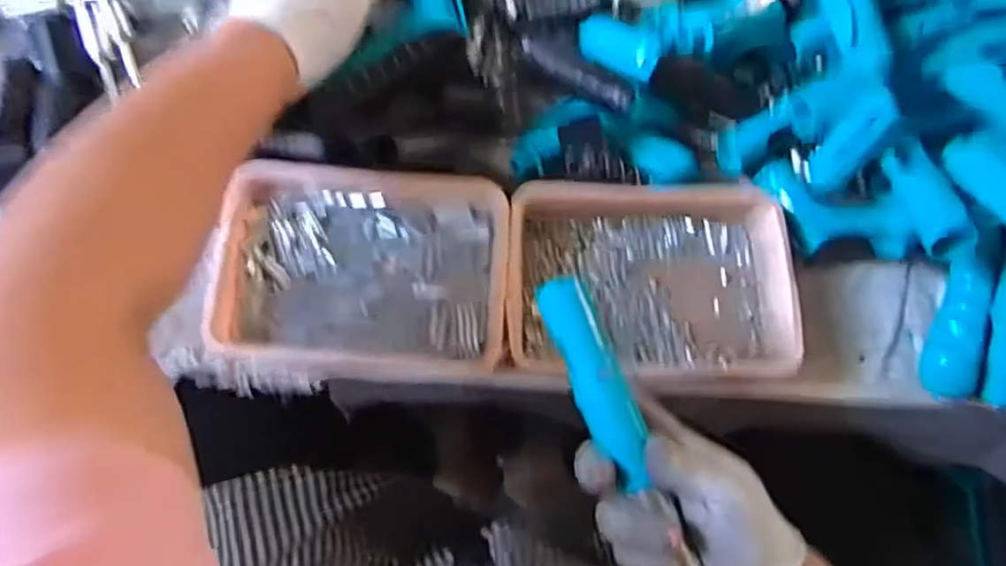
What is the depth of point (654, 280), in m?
0.492
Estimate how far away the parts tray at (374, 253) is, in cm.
50.9
